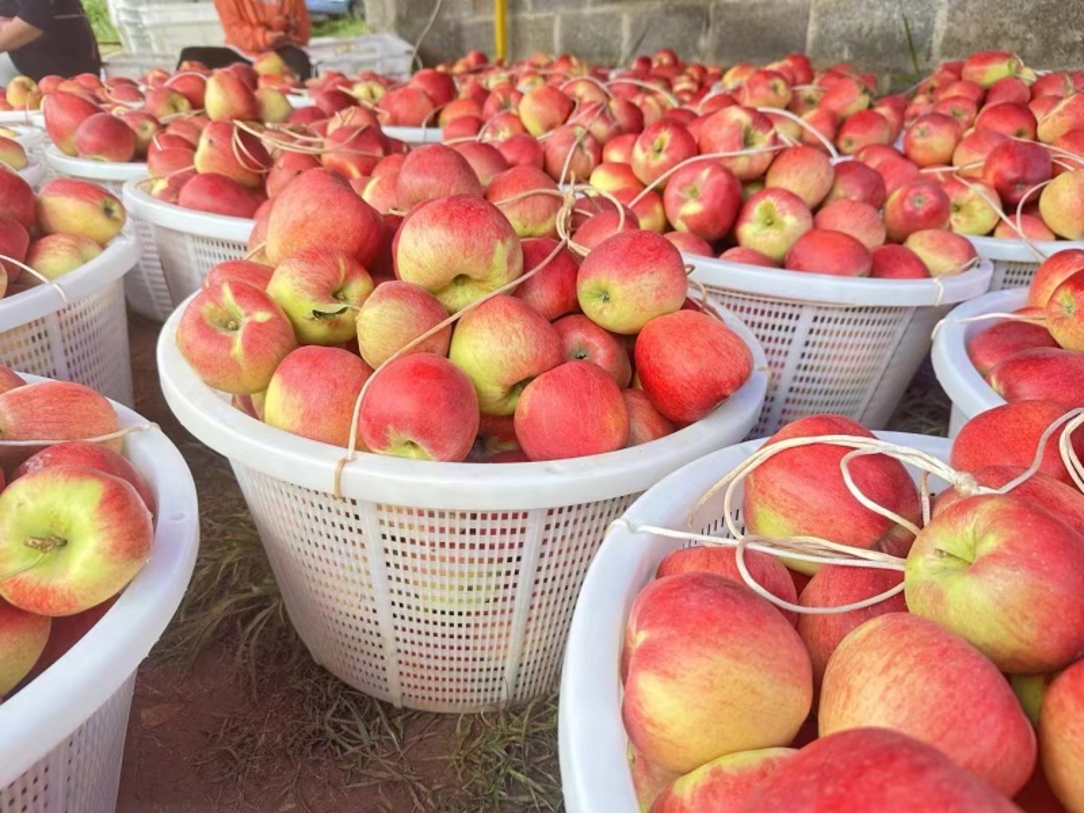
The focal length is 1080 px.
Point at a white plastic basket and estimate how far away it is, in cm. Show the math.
Pixel: (435, 544)
Opposite edges: (260, 535), (740, 438)
Size in pixels = √((740 − 260)² + (535 − 438)²) = 490 px
Real size ≈ 35.3 cm
Distance from the camera = focal length × real size / size in pixels = 1080 × 35.3 / 490 = 77.8 cm
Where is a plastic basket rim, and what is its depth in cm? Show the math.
Pixel: (428, 473)
Opposite edges: (174, 413), (743, 435)
Size in pixels = √((743 − 174)² + (435 − 413)²) = 569 px
Real size ≈ 37.9 cm
Distance from the camera = focal length × real size / size in pixels = 1080 × 37.9 / 569 = 71.9 cm
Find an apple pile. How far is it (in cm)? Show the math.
Pixel: (481, 361)
Opposite edges: (197, 296), (749, 352)
Size in pixels = √((749 − 197)² + (352 − 296)²) = 555 px
Real size ≈ 41.0 cm
Distance from the camera = focal length × real size / size in pixels = 1080 × 41.0 / 555 = 79.8 cm
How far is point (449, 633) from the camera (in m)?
0.81
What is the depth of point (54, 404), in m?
0.73
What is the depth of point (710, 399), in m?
0.78
